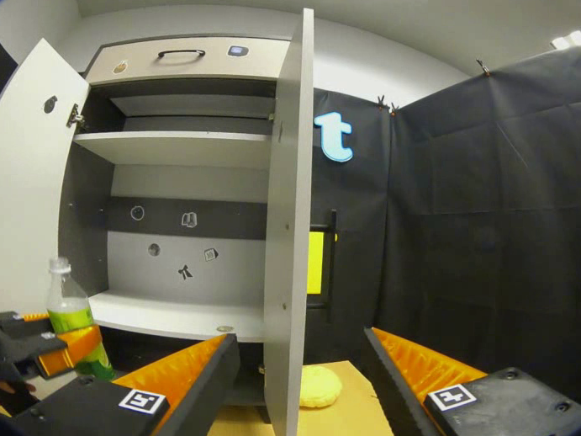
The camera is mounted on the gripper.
### What is the distance between the camera and pixel (294,333)? Use a full sentence.
The camera is separated from pixel (294,333) by 0.247 m.

### Camera distance of pixel (259,247)? Use a full sentence.
Seen from the camera, pixel (259,247) lies at a depth of 0.791 m.

### What depth would a depth sensor at the camera report for pixel (398,215)? Use a full sentence.
The range from the camera to pixel (398,215) is 1.160 m.

### What distance separates pixel (220,192) from the camera? Use a full sentence.
Pixel (220,192) is at a depth of 0.770 m.

### Which is farther from the spot the photo was taken from, pixel (160,55) or pixel (202,238)? Use a full sentence.
Between pixel (160,55) and pixel (202,238), the object deeper in the scene is pixel (202,238).

### Pixel (324,369) closer than 1 m to the lens?
Yes.

